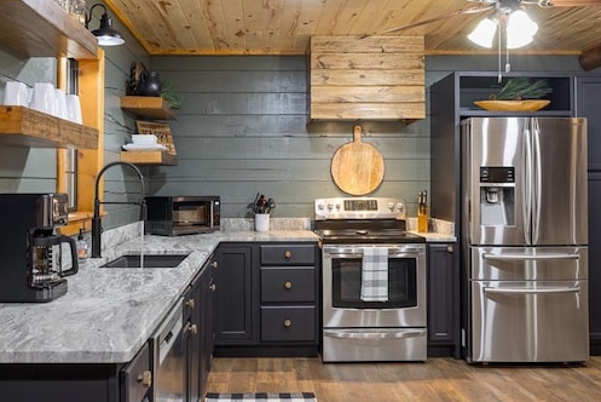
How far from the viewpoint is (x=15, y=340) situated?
1.20 metres

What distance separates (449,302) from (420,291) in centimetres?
25

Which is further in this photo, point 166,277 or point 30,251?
point 166,277

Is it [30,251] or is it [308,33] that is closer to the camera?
[30,251]

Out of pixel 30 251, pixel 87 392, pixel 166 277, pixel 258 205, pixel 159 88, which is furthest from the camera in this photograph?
pixel 258 205

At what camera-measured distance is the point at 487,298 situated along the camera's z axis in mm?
3594

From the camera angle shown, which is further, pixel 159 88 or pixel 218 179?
pixel 218 179

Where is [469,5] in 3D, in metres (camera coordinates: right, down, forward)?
(1.08, -1.26, 3.28)

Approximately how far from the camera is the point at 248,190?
428 centimetres

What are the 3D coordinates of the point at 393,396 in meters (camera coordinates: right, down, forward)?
(0.55, 1.16, 3.06)

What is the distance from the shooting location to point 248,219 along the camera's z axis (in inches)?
166

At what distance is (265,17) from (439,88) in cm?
154

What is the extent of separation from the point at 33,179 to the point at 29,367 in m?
1.14

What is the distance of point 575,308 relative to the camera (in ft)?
11.9

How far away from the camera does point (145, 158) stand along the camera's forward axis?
335 centimetres

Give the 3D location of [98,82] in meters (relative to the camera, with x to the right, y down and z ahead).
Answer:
(-1.17, -0.68, 2.85)

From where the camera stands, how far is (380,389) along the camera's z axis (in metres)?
3.17

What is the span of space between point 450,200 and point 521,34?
1.39 meters

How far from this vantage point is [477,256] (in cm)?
359

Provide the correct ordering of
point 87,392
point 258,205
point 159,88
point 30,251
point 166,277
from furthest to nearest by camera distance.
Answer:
point 258,205 > point 159,88 > point 166,277 > point 30,251 > point 87,392

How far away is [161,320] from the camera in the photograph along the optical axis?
5.18 ft

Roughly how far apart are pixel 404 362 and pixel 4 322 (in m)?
2.89

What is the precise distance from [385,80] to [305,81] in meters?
0.71
